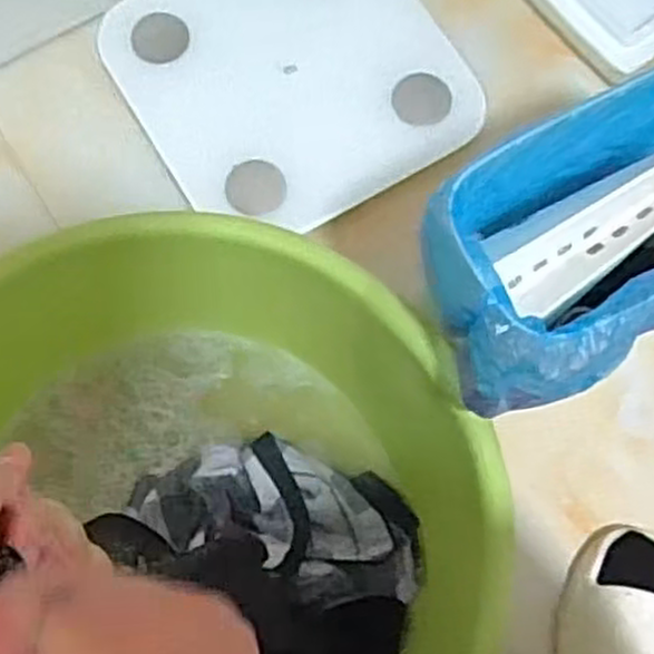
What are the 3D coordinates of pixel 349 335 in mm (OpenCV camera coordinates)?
(16, 7, 647)

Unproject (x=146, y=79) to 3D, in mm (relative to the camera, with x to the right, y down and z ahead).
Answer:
(-168, -228, 806)

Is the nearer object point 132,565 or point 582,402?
point 132,565

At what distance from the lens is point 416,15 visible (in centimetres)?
85.1

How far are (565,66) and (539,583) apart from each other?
0.492 metres

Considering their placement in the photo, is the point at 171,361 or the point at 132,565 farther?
the point at 171,361

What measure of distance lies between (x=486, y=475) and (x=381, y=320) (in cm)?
13.0

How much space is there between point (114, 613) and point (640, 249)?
44.0 cm

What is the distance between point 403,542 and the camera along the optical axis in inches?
27.33

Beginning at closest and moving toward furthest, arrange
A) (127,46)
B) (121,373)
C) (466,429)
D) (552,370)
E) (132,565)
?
(132,565), (552,370), (466,429), (121,373), (127,46)

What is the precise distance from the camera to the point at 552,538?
729 millimetres

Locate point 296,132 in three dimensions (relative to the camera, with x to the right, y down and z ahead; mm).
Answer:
(-28, -180, 809)

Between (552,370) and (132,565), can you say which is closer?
(132,565)

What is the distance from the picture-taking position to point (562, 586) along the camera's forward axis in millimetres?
712

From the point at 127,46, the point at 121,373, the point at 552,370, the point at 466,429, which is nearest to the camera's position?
the point at 552,370

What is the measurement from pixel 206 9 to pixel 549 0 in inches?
13.09

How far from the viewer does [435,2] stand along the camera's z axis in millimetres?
879

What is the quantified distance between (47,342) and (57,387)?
0.047m

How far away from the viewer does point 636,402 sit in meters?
0.767

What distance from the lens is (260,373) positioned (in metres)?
0.735

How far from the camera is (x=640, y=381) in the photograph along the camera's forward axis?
766 millimetres

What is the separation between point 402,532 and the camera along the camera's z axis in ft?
2.284

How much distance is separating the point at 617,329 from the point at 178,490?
1.172 feet
